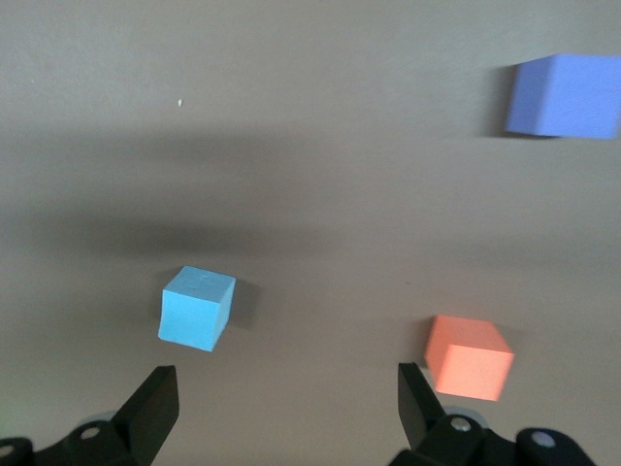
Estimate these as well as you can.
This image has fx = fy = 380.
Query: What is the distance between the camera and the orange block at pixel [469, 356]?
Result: 37.4 centimetres
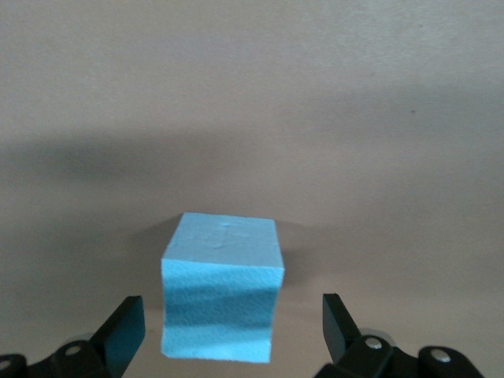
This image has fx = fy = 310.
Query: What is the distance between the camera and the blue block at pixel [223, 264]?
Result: 13.5 centimetres
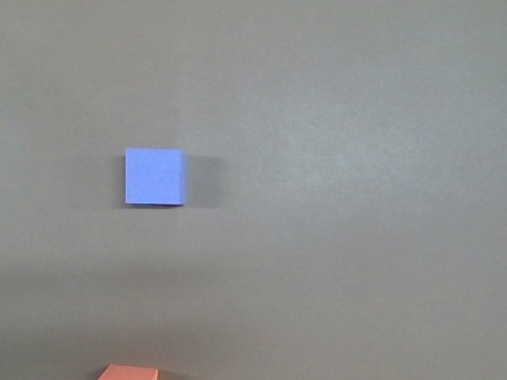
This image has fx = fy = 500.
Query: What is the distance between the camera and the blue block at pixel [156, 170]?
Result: 54.1 centimetres
